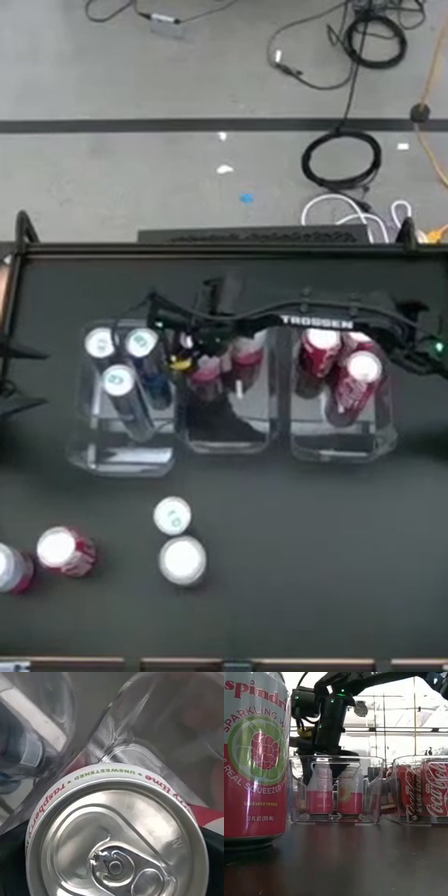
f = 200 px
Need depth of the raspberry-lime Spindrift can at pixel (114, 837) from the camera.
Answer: 2.5 inches.
